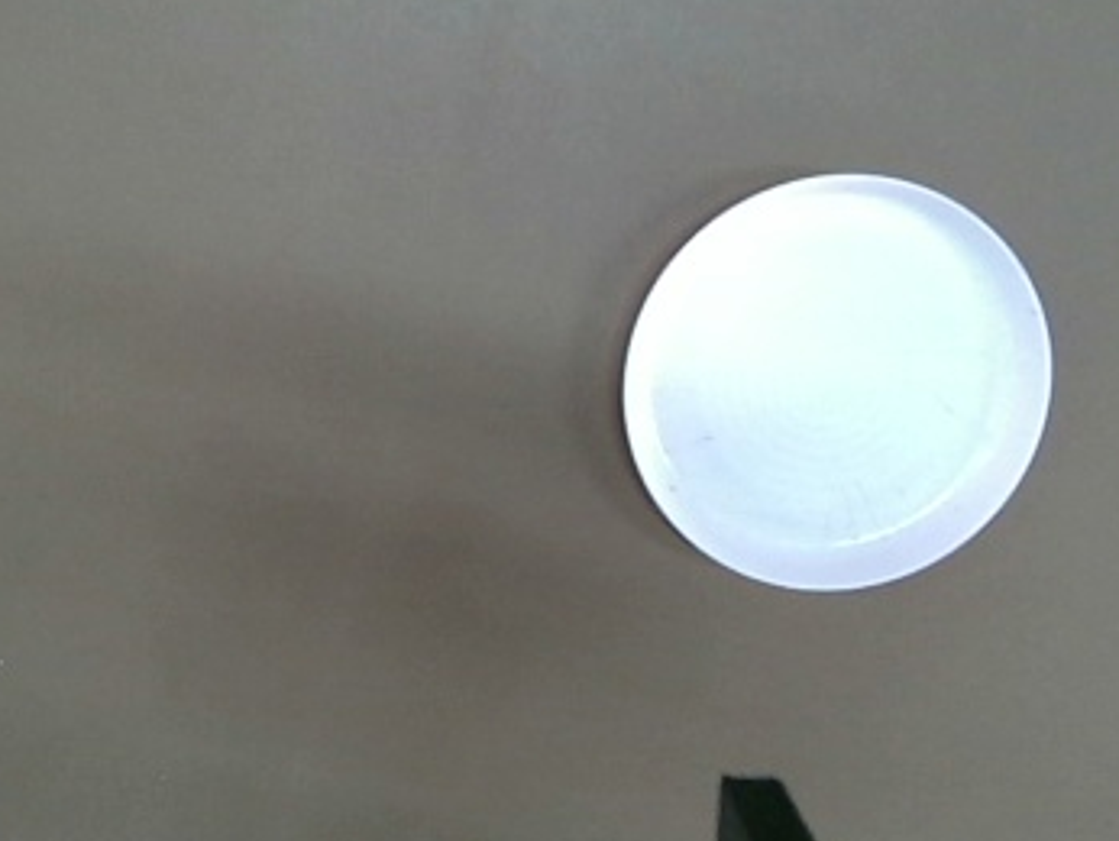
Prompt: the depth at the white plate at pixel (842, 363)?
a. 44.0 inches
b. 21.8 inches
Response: b

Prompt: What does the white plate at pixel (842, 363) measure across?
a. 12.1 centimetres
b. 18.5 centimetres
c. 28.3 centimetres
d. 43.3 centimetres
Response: b

